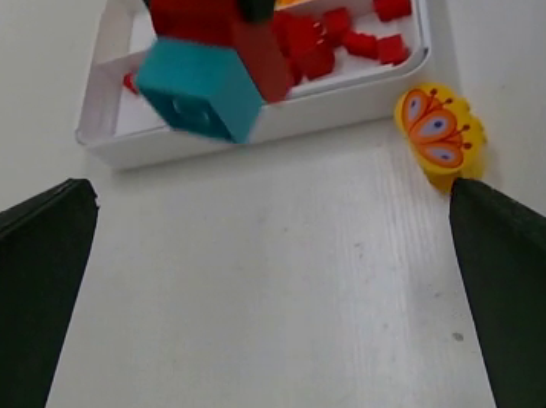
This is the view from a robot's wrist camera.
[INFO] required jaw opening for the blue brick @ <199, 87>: 4.0 centimetres
